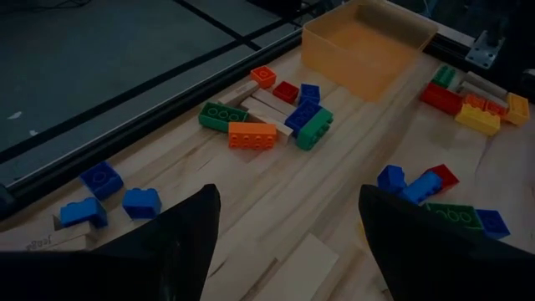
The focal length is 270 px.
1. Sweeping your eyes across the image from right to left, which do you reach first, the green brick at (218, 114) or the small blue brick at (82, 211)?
the green brick
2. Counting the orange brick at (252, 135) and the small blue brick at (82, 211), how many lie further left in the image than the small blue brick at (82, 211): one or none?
none
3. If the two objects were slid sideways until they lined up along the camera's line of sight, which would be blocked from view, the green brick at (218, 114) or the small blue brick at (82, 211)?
the green brick
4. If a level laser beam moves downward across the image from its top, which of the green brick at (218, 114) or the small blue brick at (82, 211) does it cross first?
the green brick
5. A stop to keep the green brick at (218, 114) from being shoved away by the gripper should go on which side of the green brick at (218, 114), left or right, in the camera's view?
left
